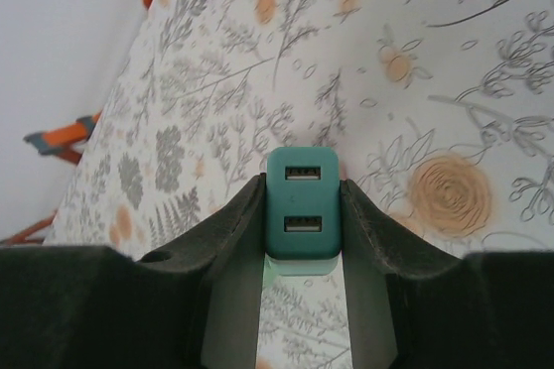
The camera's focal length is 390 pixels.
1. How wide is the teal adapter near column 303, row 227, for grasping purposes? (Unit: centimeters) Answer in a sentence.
The real-world width of the teal adapter near column 303, row 227 is close to 2.2 centimetres.
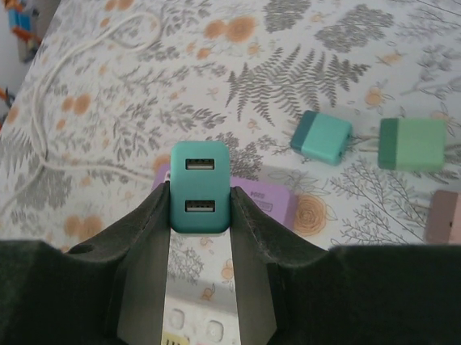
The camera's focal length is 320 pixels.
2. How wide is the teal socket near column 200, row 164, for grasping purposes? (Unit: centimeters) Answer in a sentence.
The real-world width of the teal socket near column 200, row 164 is close to 2.5 centimetres.
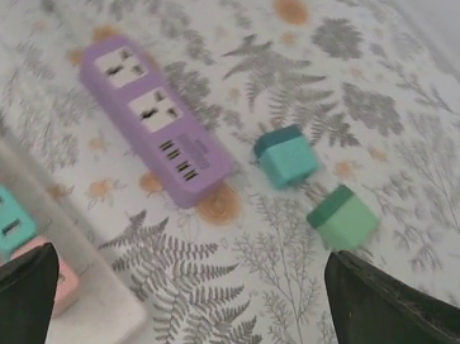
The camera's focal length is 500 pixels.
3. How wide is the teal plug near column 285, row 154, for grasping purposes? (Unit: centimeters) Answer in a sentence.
The real-world width of the teal plug near column 285, row 154 is close to 4.5 centimetres.
